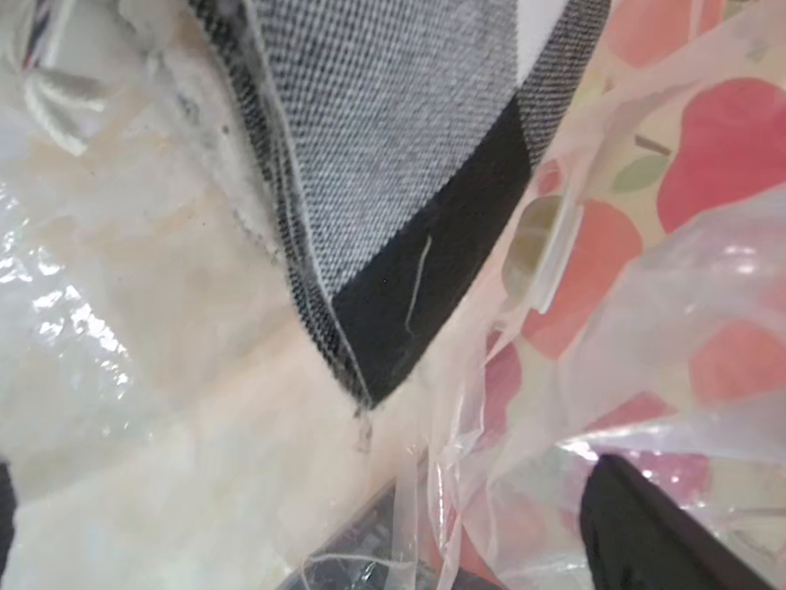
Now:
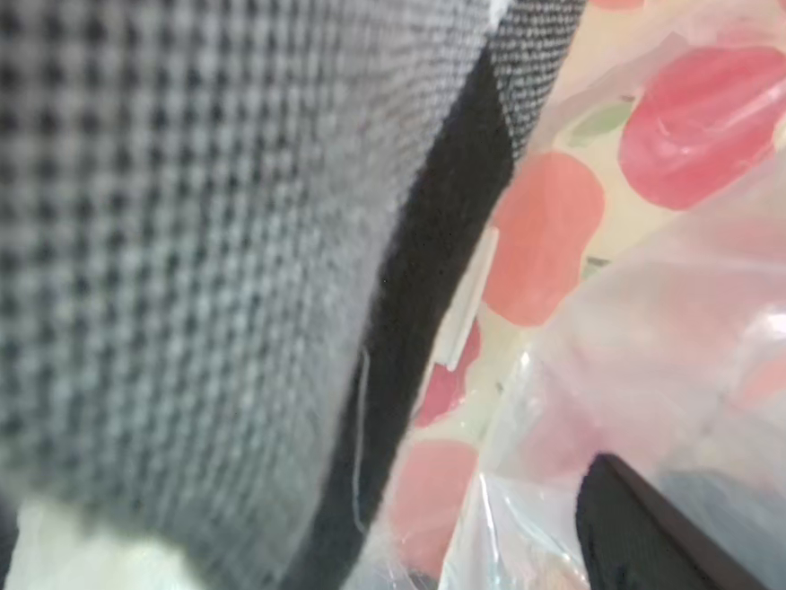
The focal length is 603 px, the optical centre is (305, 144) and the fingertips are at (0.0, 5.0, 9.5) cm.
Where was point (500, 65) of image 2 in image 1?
[522, 106]
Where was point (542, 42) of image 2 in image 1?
[549, 95]
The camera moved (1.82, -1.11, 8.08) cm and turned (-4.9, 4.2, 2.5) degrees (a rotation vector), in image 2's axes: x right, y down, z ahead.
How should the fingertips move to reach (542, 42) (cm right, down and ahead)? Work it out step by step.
Same point in image 1: (549, 95)
Lens distortion: small
With the camera's turn undone = (549, 95) rotated by (4.9, -4.2, -2.5) degrees = (498, 35)
Disparity in x = 498 - 542 = -44 px
Pixels from centre = 498 - 305 = 193 px
Depth = (focal length * move right - pixels from centre * move ahead) / disparity = (603 * 1.82 - 193 * 8.08) / (-44) = (1097.46 - 1559.44) / (-44) = -461.98 / (-44) = 10.5 cm
Right of the camera = (x - centre x) * depth / focal length = (542 - 305) * 10.5 / 603 = 4.1 cm
Down from the camera = (y - centre y) * depth / focal length = (42 - 144) * 10.5 / 603 = -1.8 cm
Offset = (right, down, depth) - fingertips = (4.1, -1.8, 10.5) - (0.0, 5.0, 9.5) = (4.1, -6.8, 1.0) cm
Between the fingers? no
